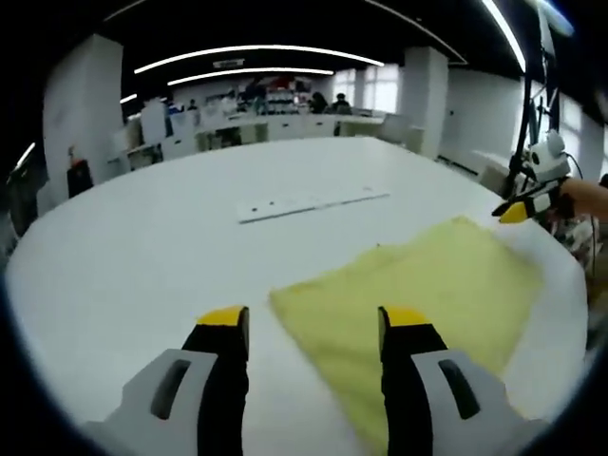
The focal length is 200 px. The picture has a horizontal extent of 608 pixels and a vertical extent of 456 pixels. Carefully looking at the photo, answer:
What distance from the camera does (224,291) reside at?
18.7cm

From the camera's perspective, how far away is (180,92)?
3667 millimetres

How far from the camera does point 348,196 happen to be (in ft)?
1.211

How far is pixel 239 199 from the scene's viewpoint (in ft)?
1.163

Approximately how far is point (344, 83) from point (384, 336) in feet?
21.181

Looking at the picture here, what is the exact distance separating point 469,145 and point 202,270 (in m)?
4.698

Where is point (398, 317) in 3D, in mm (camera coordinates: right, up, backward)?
(43, -46, -86)

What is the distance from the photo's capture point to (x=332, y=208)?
13.02 inches

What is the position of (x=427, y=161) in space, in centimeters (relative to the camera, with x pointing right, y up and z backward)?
(44.3, 24.5, -66.2)

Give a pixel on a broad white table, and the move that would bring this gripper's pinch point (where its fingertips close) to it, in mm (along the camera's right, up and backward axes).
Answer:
[142, 247], offset (-261, 15, -106)

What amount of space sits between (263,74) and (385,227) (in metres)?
5.920

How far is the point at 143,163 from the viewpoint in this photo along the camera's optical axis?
1706 millimetres

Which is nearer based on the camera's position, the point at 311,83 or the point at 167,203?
the point at 167,203

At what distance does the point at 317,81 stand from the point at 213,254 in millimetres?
6318

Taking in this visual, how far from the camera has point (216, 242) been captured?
0.250m

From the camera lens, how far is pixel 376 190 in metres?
0.397

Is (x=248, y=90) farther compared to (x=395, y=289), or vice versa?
(x=248, y=90)

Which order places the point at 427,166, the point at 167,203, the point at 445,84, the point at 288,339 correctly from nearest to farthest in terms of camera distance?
1. the point at 288,339
2. the point at 167,203
3. the point at 427,166
4. the point at 445,84
